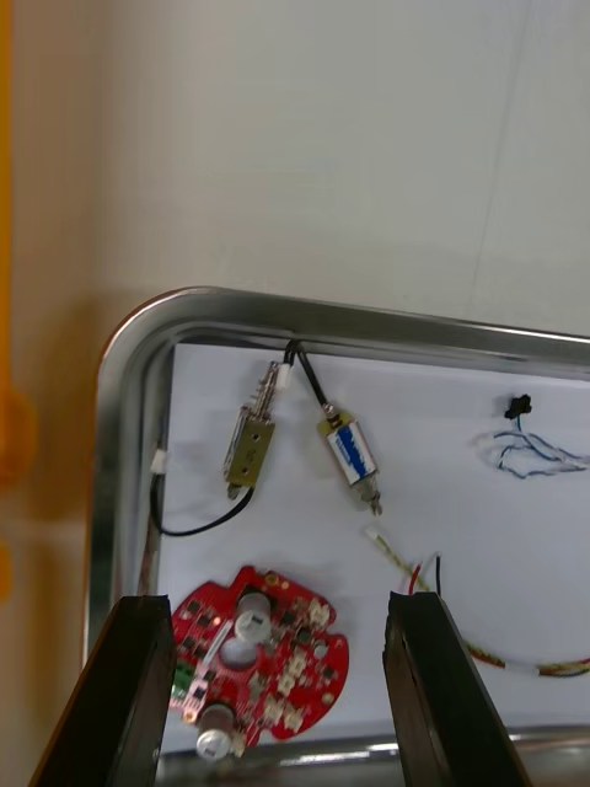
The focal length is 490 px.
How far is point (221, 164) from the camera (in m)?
0.188
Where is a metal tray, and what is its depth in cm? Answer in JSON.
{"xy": [135, 373], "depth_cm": 17.7}
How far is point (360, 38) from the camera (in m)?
0.187
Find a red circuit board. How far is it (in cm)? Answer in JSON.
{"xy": [300, 670], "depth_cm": 22.8}
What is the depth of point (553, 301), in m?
0.228
